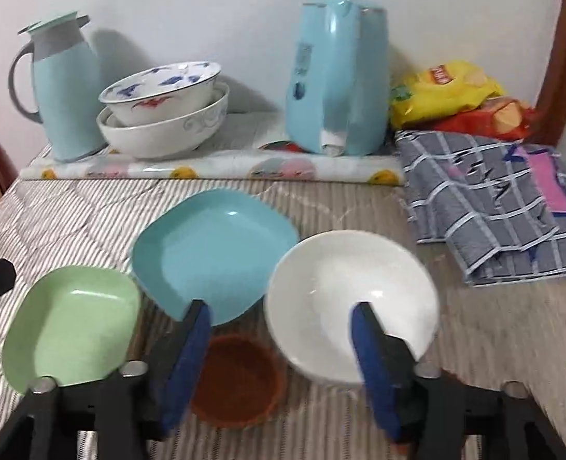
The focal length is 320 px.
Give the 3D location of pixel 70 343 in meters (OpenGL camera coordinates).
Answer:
(-0.196, -0.105, -0.233)

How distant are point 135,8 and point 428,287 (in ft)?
1.841

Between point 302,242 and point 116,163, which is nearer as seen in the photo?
point 302,242

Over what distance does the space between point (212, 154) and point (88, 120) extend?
0.229 meters

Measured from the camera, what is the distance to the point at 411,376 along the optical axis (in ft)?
0.232

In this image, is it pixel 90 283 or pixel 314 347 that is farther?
pixel 90 283

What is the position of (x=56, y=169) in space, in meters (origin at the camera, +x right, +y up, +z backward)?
(-0.351, 0.093, -0.397)

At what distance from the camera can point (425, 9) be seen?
0.372m

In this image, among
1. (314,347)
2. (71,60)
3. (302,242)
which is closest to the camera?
(314,347)

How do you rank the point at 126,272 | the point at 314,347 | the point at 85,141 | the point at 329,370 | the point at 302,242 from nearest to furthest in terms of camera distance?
the point at 329,370 → the point at 314,347 → the point at 302,242 → the point at 126,272 → the point at 85,141

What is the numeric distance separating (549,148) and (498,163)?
0.149 meters

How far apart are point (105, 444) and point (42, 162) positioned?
565 mm

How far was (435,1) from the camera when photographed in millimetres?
359

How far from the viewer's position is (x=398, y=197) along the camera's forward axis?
365mm

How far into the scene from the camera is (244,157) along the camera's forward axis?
380mm

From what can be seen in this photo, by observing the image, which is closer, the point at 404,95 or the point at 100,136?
the point at 404,95

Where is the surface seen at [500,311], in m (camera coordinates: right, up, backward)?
(0.216, -0.081, -0.255)

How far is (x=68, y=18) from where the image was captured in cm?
31.2

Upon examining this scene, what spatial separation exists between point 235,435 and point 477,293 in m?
0.255

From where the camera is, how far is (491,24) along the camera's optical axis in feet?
1.192

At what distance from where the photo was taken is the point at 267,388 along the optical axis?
207 mm

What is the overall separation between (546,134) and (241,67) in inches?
23.42

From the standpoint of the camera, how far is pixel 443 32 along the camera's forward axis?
1.292 ft
